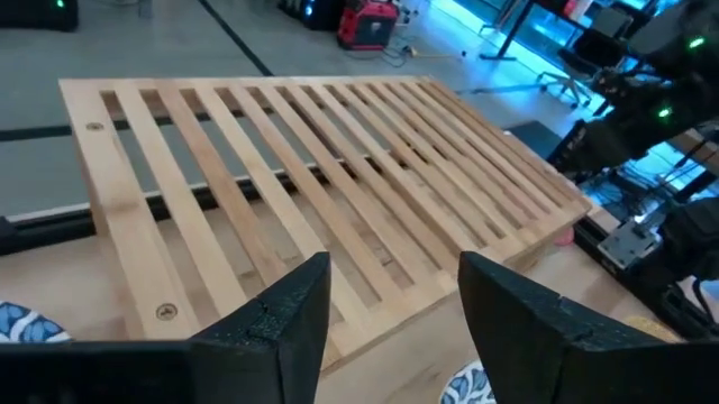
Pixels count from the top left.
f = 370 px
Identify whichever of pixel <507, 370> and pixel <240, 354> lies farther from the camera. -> Pixel <507, 370> sits farther back.
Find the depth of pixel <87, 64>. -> I'd say 1.927 meters.
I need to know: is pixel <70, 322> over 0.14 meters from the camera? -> yep
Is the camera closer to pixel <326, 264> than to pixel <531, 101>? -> yep
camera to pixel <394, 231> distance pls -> Somewhere near 0.256 meters.
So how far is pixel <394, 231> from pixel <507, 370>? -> Estimated: 0.178 meters.
